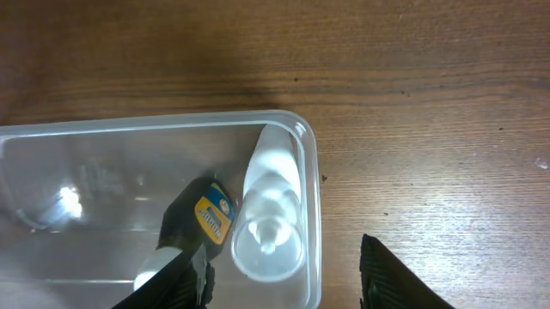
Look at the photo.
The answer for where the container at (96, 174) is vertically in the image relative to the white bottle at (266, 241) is up.
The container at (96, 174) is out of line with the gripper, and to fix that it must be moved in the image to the right.
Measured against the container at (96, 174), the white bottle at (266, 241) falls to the right in the image.
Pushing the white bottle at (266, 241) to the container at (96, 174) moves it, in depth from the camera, farther
